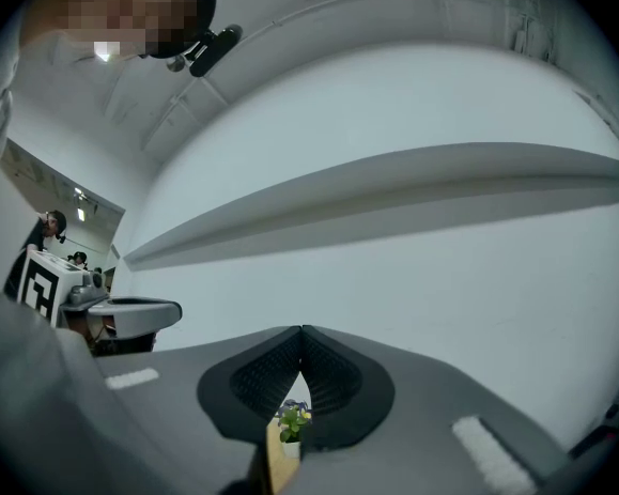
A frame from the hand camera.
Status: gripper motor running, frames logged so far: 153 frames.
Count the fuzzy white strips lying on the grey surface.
There are two fuzzy white strips on the grey surface.
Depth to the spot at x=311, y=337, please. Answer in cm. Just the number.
9.4
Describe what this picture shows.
A wide-angle view shows a dark gripper over a grey surface near a small green plant in a white pot, with a large pale wall behind and people and equipment in the background on the left.
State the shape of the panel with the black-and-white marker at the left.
The panel is roughly rectangular.
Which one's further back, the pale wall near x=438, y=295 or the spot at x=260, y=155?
spot at x=260, y=155
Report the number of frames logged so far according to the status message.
The status message says 153 frames have been logged.
